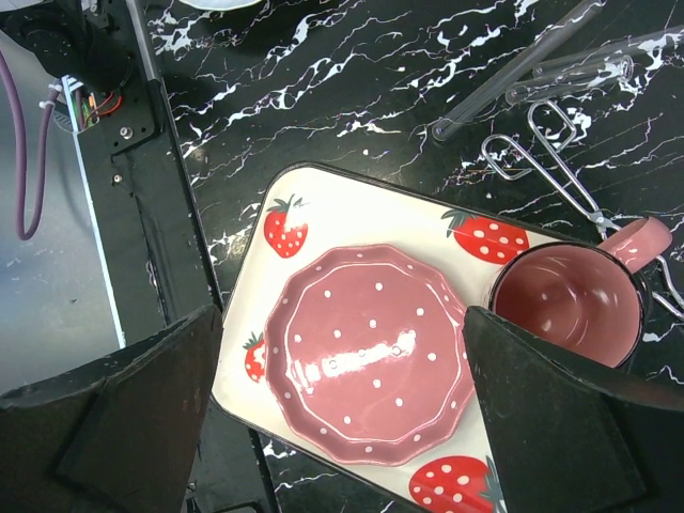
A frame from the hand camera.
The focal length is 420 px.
Question: depth from camera for the surface at 603,452
Answer: About 6.8 centimeters

Question: In this image, which is closer: the surface at 595,394 or the surface at 622,49?
Answer: The surface at 595,394

Question: the surface at 100,329 or the surface at 110,436 nearer to camera
Answer: The surface at 110,436

Question: Could you estimate how far the surface at 253,126 is from the camera?
Answer: About 45.4 centimeters

Question: Checking: how far is the surface at 346,36 from my camera right now?
Answer: About 43.6 centimeters

Question: Please give distance of the surface at 622,49 from the surface at 595,394.
Answer: About 41.5 centimeters

